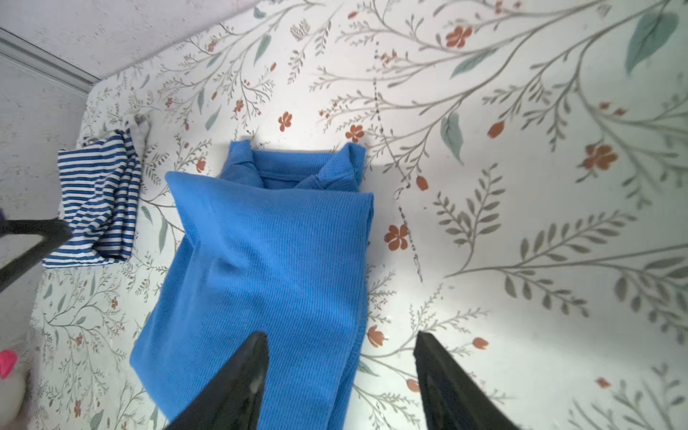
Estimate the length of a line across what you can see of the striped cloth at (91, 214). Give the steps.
Actual span ≈ 16.1 cm
Edges: (86, 265), (100, 138)
Apparent span = sqrt((100 - 86)^2 + (265 - 138)^2) = 128 px
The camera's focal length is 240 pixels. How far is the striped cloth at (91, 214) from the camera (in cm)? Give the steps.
Depth = focal length * actual span / apparent span = 240 * 16.1 / 128 = 30.2 cm
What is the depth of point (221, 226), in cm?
16.8
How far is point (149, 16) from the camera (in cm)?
34.5
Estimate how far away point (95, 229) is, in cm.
28.6
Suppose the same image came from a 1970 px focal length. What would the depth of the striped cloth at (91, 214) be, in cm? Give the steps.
Depth = focal length * actual span / apparent span = 1970 * 16.1 / 128 = 247.8 cm
